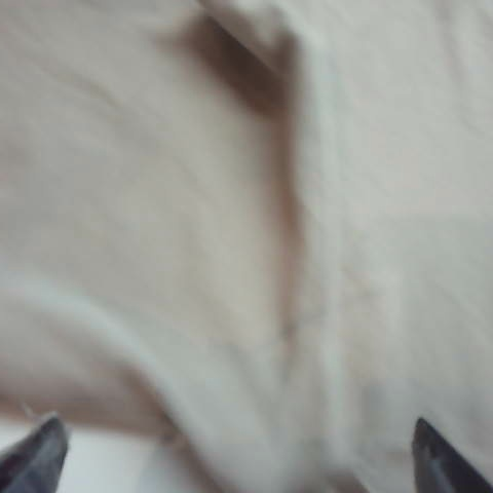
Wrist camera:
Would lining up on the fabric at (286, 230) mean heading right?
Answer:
Yep
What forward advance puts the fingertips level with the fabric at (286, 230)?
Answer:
5 inches
